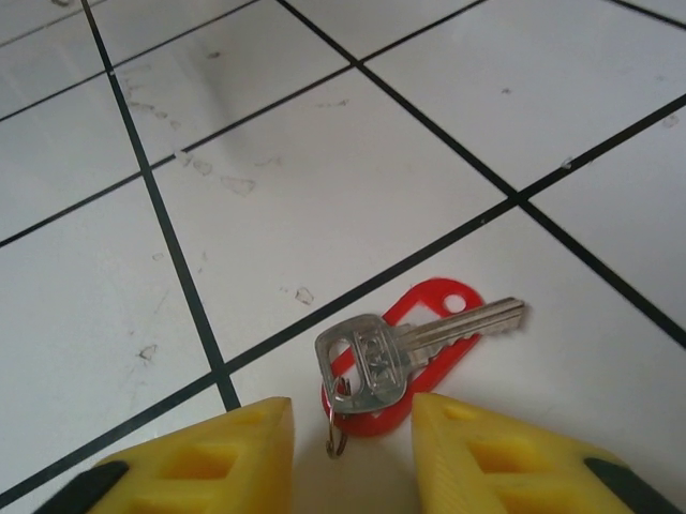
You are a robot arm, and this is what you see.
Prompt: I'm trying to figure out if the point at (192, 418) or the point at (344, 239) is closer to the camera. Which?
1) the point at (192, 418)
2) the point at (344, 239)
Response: 1)

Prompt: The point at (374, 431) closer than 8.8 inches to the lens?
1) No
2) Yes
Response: 2)

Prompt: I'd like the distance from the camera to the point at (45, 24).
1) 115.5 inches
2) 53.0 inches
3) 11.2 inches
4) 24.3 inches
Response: 3)

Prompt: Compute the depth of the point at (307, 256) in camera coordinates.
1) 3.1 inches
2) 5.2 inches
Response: 2)

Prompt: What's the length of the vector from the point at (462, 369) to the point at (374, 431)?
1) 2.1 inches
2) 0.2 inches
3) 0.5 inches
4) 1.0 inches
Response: 4)

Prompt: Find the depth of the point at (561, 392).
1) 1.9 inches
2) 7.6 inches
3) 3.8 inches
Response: 3)

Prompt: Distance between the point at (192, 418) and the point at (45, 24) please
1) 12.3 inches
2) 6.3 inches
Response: 1)

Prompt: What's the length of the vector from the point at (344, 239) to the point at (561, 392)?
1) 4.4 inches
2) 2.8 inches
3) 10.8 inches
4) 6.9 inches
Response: 2)

